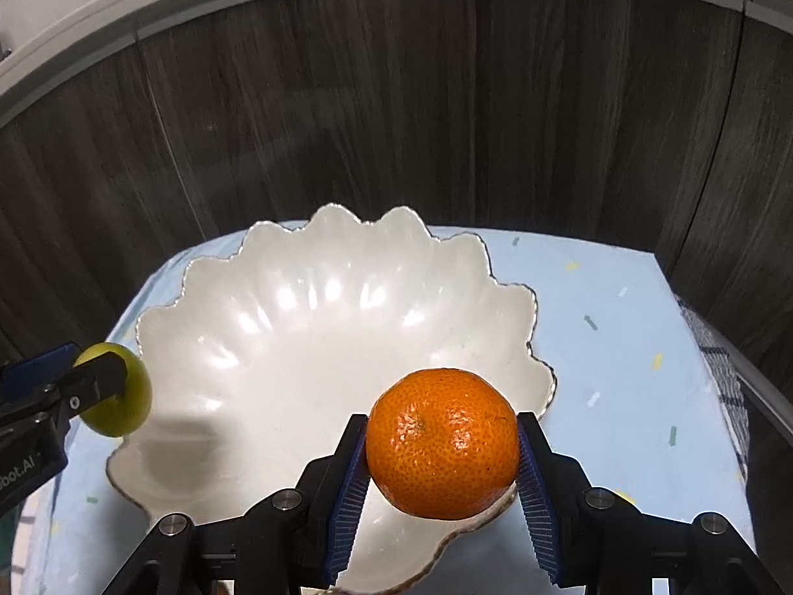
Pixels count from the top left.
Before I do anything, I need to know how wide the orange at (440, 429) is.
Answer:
Close to 41 mm.
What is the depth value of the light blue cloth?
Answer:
Maybe 250 mm.
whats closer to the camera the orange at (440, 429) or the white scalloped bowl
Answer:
The orange, I think.
